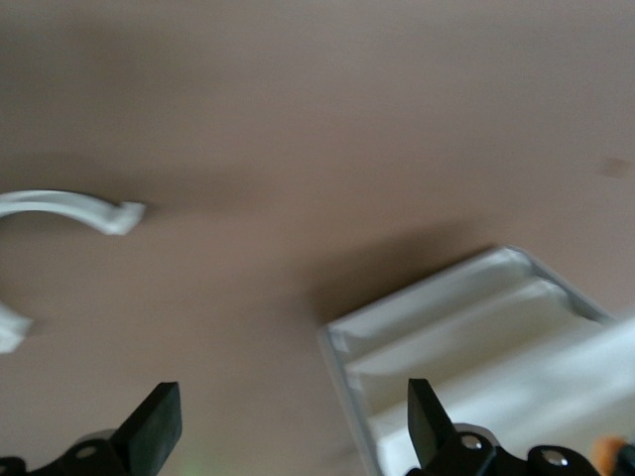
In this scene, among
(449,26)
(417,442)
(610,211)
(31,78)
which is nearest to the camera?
(417,442)

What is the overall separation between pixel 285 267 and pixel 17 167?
25.5 cm

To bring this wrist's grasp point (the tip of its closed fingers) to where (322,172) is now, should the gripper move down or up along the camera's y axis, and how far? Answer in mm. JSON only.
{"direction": "up", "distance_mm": 132}

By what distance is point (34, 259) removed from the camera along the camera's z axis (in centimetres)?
35.3

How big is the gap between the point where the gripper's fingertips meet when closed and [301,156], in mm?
250

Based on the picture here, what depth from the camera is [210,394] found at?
50.3 centimetres

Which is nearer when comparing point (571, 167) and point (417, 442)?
point (417, 442)

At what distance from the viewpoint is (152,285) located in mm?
398

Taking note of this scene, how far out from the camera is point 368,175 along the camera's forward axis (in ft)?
1.302

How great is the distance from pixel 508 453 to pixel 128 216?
340 mm

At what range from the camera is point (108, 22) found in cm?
27.9

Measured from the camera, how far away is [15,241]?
34.1 cm

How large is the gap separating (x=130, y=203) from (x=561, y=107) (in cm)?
45.3

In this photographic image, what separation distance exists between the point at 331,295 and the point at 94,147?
11.38 inches

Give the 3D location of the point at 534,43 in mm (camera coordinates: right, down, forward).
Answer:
(207, -194, 370)

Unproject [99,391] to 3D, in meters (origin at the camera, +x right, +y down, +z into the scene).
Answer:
(-0.262, 0.177, 0.453)

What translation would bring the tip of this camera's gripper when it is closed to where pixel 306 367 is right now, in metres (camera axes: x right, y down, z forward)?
(-0.009, 0.108, 0.358)

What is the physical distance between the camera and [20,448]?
466 millimetres

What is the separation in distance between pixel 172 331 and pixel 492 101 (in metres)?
0.425

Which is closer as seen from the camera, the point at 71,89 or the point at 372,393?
the point at 71,89

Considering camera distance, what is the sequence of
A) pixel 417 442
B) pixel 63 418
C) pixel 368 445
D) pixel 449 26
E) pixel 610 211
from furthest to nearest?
pixel 610 211 > pixel 63 418 > pixel 368 445 > pixel 449 26 > pixel 417 442

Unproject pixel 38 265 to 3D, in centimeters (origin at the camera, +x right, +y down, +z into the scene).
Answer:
(-26.5, 2.1, 35.7)

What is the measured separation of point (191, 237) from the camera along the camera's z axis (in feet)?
1.254

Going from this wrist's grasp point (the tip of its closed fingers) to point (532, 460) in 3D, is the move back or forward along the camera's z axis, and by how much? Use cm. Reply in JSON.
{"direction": "back", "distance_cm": 6.7}

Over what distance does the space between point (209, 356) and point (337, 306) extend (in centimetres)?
16.8

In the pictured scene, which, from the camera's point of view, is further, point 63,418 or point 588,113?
point 63,418

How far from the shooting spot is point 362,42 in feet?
1.083
